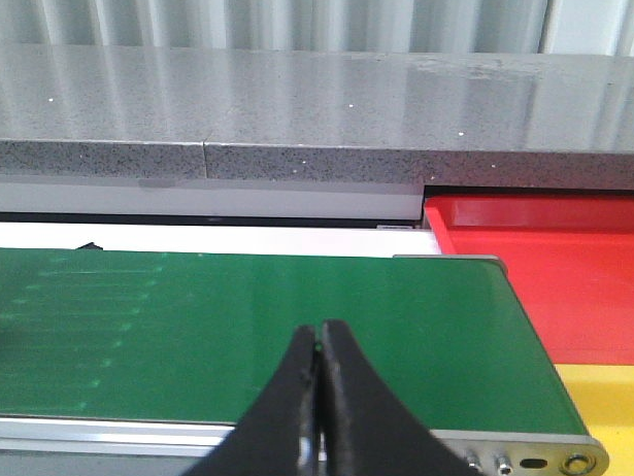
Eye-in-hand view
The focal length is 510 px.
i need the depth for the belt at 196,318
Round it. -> I'd estimate 30 cm.
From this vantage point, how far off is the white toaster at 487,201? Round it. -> I can't find the white toaster in this picture.
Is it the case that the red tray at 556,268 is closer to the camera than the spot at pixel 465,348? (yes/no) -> No.
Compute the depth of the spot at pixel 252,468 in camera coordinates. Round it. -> Approximately 6 cm.
